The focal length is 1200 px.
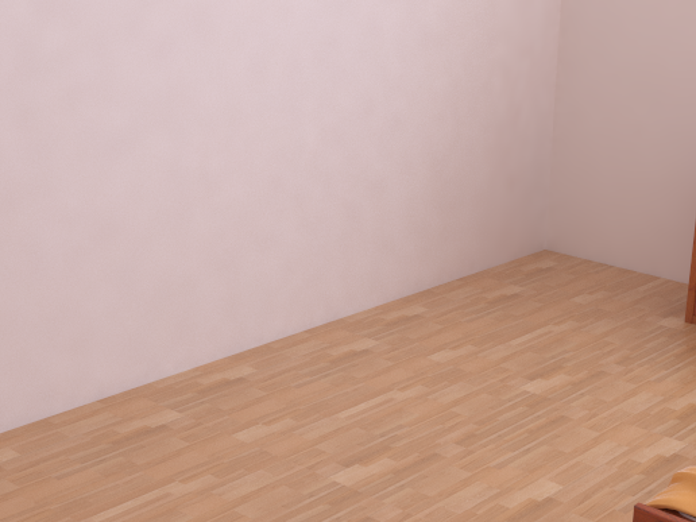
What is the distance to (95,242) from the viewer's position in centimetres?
336

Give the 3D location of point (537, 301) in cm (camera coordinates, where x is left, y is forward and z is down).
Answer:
(-69, 434, 15)

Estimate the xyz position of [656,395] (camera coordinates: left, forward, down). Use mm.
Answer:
(-918, 3492, 400)

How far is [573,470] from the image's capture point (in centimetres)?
302

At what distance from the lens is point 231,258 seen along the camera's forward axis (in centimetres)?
373

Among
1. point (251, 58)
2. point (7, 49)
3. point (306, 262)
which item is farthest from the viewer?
point (306, 262)

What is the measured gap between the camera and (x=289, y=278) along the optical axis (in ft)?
12.9

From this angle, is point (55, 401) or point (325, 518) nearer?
point (325, 518)

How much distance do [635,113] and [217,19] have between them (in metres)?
1.82

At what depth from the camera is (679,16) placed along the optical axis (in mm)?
4374

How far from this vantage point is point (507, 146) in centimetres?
466

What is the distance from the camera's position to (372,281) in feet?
13.9

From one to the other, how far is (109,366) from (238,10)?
1.09 metres

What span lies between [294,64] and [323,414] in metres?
1.11

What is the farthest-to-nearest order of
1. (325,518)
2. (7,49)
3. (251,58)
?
1. (251,58)
2. (7,49)
3. (325,518)

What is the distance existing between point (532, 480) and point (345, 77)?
1570 millimetres

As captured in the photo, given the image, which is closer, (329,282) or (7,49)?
(7,49)

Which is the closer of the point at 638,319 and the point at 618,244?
the point at 638,319

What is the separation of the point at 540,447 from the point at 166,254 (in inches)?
48.1

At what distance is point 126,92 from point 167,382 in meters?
0.85

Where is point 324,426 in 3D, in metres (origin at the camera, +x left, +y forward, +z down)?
(0.07, 3.29, 0.46)

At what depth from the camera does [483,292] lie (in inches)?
175

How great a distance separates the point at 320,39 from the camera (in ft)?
12.5
